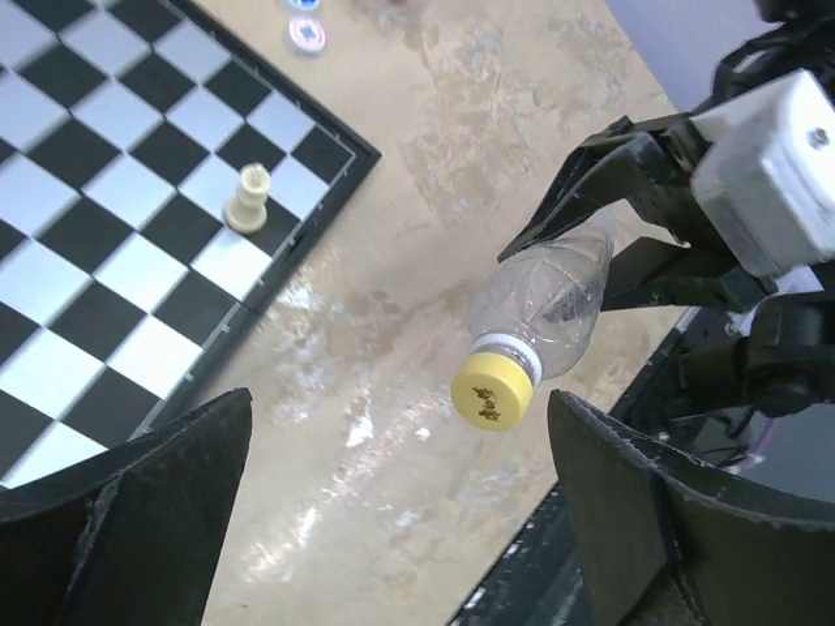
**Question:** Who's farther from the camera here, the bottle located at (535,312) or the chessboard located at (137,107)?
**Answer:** Of the two, the bottle located at (535,312) and the chessboard located at (137,107), the farther is the chessboard.

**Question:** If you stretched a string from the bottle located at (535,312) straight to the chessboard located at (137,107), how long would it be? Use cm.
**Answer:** The Euclidean distance from the bottle located at (535,312) to the chessboard located at (137,107) measures 27.9 centimetres.

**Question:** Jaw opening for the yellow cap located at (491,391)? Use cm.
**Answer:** Edge to edge, the yellow cap located at (491,391) spans 2.8 centimetres.

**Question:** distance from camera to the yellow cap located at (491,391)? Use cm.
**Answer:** The distance between the lens and the yellow cap located at (491,391) is 18.8 centimetres.

